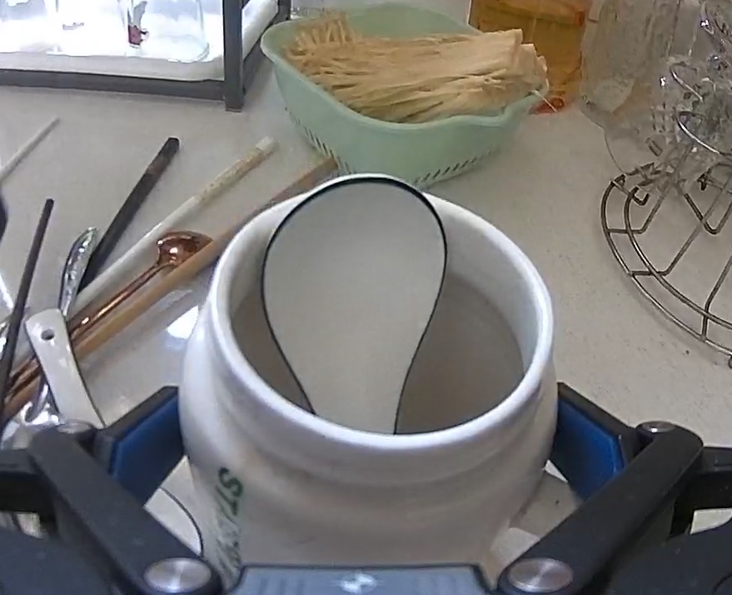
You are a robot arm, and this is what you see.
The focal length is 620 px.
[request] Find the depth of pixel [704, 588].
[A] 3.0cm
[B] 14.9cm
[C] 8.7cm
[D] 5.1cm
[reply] [D]
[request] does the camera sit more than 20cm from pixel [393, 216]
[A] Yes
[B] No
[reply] [B]
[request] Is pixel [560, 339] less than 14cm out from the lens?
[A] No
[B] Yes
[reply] [A]
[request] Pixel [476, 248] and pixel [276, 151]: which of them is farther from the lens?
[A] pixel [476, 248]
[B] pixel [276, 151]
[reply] [B]
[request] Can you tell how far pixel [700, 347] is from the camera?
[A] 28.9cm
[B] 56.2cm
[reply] [A]
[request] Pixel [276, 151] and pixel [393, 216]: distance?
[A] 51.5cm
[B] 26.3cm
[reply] [B]
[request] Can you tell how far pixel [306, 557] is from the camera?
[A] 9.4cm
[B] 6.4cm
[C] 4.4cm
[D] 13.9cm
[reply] [A]
